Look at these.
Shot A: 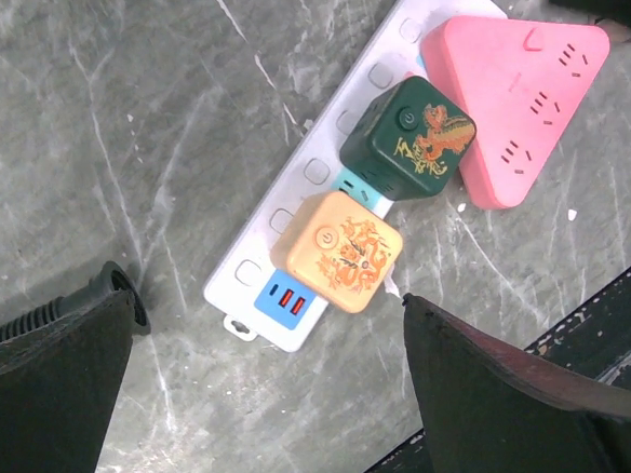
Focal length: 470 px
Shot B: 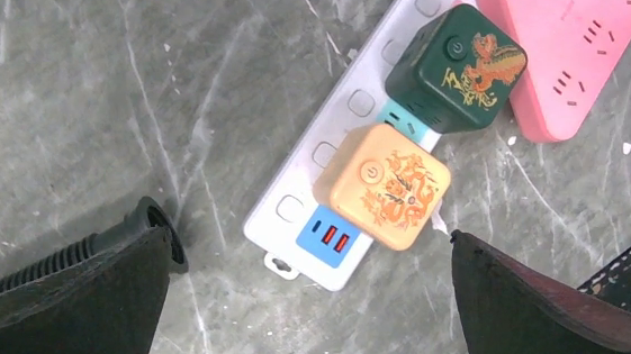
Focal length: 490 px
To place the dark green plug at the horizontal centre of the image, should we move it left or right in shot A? Left
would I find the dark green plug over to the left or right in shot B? Right
